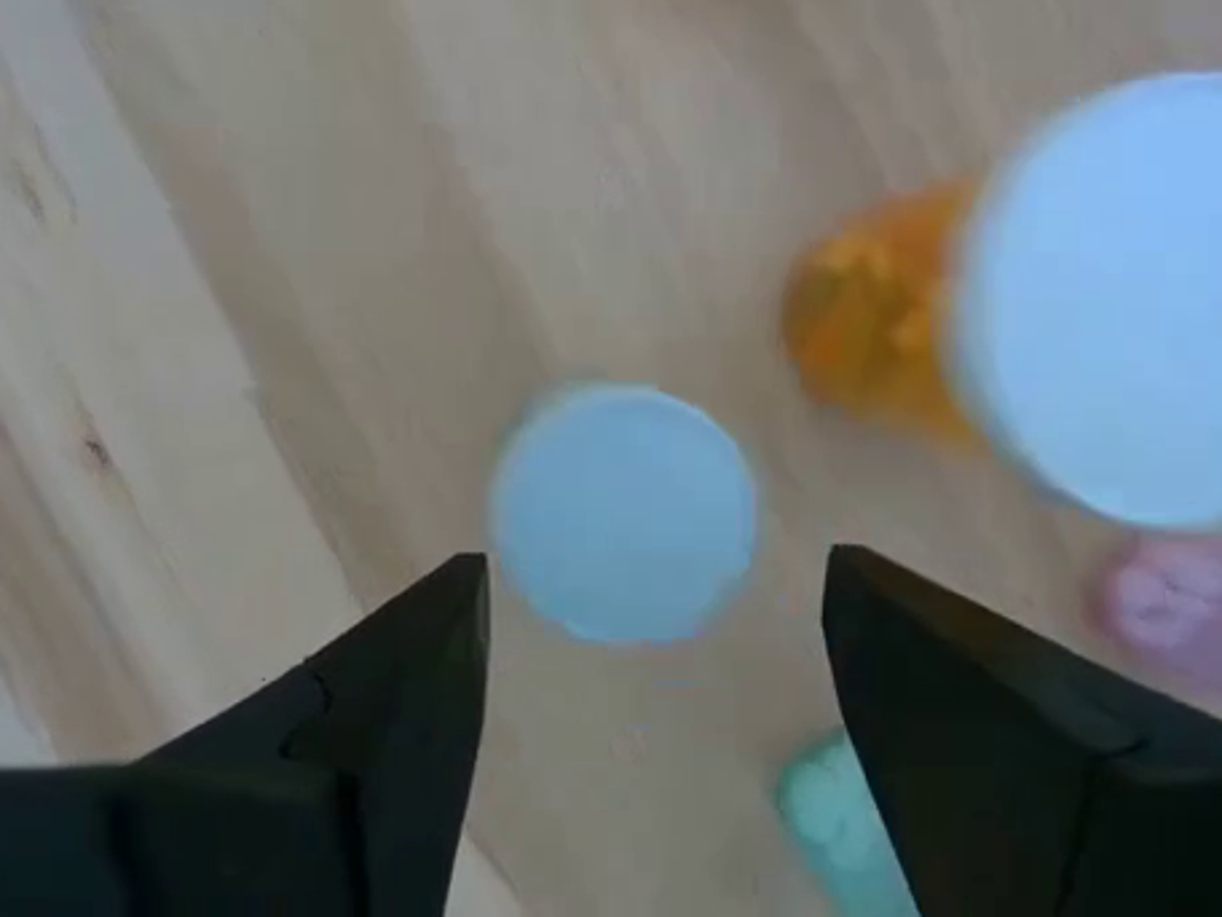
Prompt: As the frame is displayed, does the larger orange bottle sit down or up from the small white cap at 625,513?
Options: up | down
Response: up

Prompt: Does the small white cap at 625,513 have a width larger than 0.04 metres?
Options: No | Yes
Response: No

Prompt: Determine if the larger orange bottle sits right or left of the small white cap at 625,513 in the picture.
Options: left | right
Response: right

